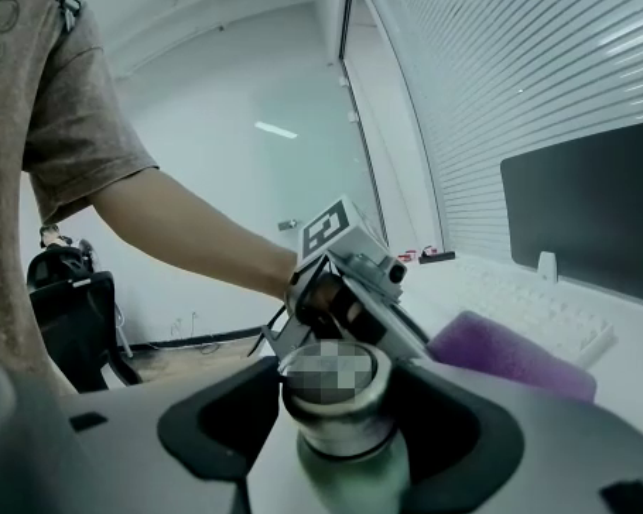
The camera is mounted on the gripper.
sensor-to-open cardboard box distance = not in frame
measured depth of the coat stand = coat stand not found
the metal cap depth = 0.09 m
